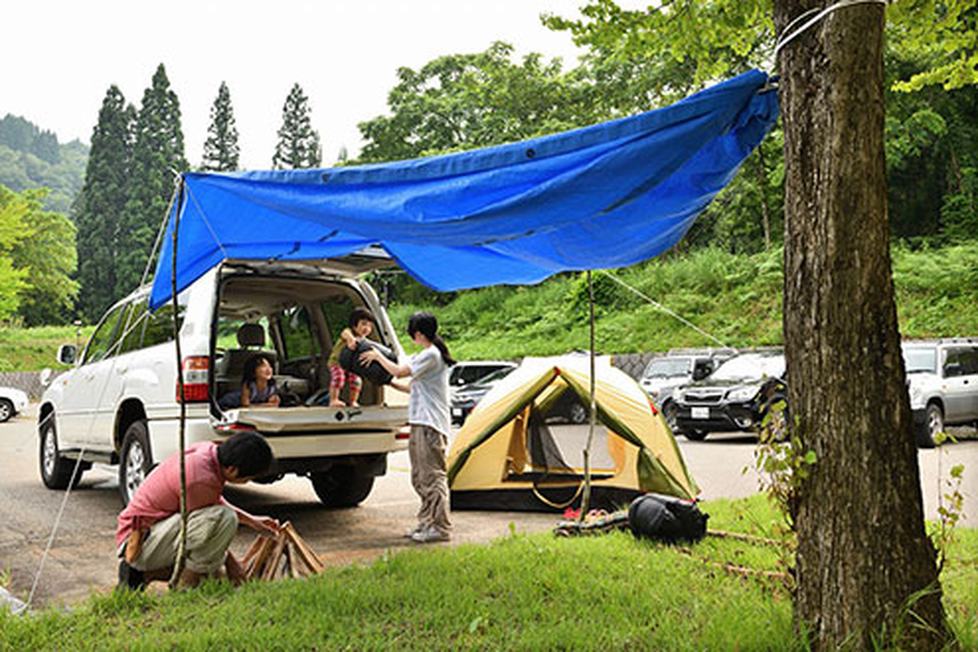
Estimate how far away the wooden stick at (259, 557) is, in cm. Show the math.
Edge pixels: (265, 536), (249, 580)
True size ≈ 27.2 cm
Apparent size = √((265 − 249)² + (580 − 536)²) = 47 px
Focal length ≈ 810 px
Distance from the camera = focal length × true size / apparent size = 810 × 27.2 / 47 = 468.8 cm
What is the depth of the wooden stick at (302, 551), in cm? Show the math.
Edge pixels: (283, 523), (318, 574)
True size ≈ 36.6 cm
Apparent size = √((318 − 283)² + (574 − 523)²) = 62 px
Distance from the camera = focal length × true size / apparent size = 810 × 36.6 / 62 = 478.2 cm
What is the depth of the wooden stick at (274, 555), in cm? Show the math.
Edge pixels: (276, 536), (269, 580)
True size ≈ 26.1 cm
Apparent size = √((276 − 269)² + (580 − 536)²) = 45 px
Distance from the camera = focal length × true size / apparent size = 810 × 26.1 / 45 = 469.8 cm
